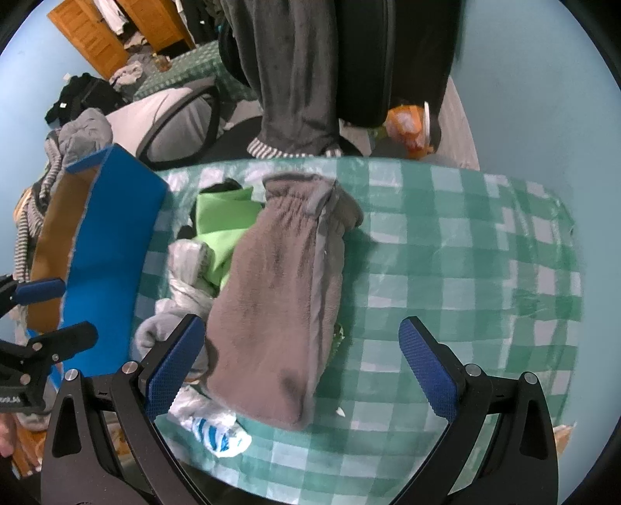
What's the long grey-brown fleece mitten's width? No need to be exact.

9cm.

Which is nearer to the camera, would you say: the orange bag or the white-and-blue striped sock?

The white-and-blue striped sock.

Work out which of the long grey-brown fleece mitten and the empty blue cardboard box is closer to the camera.

The long grey-brown fleece mitten.

How far apart are the empty blue cardboard box located at x=111, y=240 and the lime green cloth located at x=221, y=230 in real space, point to point? No need to be exact.

14cm.

So how far away from us is the dark grey garment in this picture? No need to be exact.

39cm.

